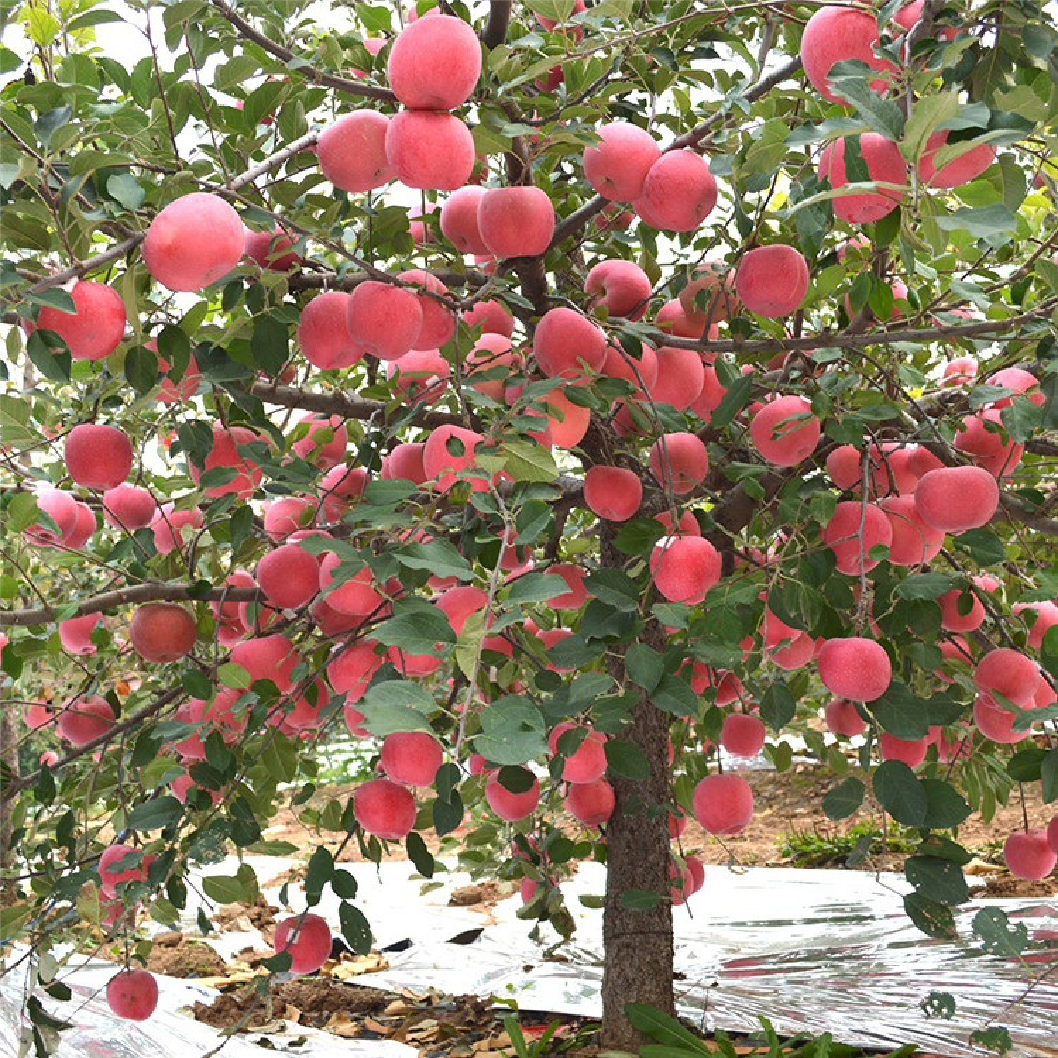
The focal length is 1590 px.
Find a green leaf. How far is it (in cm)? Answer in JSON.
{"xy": [415, 628], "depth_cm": 143.3}
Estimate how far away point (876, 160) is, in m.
1.433
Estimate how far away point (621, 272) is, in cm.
190.4
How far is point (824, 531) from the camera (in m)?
1.795
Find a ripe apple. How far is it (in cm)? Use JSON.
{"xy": [193, 241], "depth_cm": 141.7}
